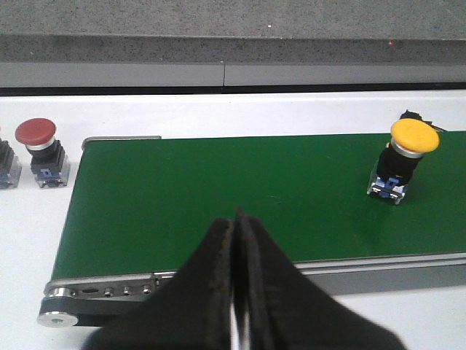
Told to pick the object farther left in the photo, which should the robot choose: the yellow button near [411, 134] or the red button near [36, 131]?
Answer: the red button
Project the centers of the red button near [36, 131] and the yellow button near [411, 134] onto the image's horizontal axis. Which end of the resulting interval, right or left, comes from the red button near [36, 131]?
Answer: left
